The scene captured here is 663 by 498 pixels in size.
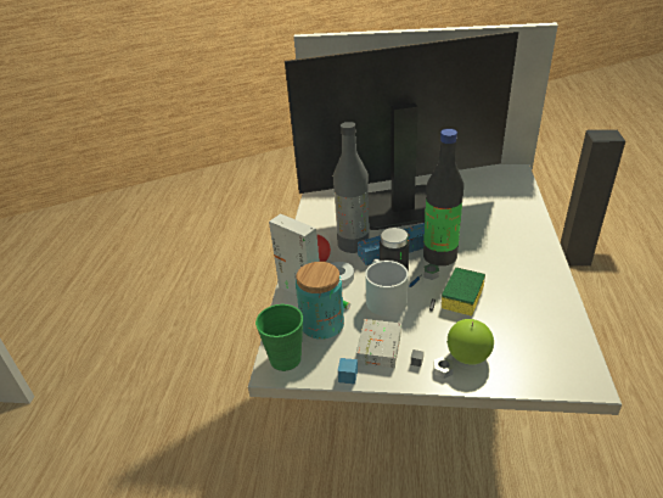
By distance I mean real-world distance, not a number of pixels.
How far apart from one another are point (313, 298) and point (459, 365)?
0.290 m

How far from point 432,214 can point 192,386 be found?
1293mm

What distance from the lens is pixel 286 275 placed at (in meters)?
1.168

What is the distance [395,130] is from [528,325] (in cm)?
52.2

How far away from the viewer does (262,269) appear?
8.573 ft

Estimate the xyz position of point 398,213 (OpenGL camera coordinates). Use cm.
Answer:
(16.9, 8.9, -140.0)

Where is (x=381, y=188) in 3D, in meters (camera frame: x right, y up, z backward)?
(0.137, 0.167, -1.529)

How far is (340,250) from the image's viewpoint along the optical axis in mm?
1305

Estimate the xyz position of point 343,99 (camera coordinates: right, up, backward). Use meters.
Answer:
(0.027, 0.334, -1.240)

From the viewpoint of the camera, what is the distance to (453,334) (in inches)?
38.41

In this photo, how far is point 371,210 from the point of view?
1.422m

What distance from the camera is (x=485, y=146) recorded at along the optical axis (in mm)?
1379

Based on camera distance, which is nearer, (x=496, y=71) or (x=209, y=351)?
(x=496, y=71)

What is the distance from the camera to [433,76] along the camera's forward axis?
4.098 feet

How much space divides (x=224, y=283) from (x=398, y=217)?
4.459 ft

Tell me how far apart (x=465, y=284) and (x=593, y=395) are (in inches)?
12.12

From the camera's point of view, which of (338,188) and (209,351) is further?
(209,351)

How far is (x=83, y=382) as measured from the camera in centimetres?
210.0

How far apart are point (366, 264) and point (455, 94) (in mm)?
443

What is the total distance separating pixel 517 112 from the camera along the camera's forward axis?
1501mm
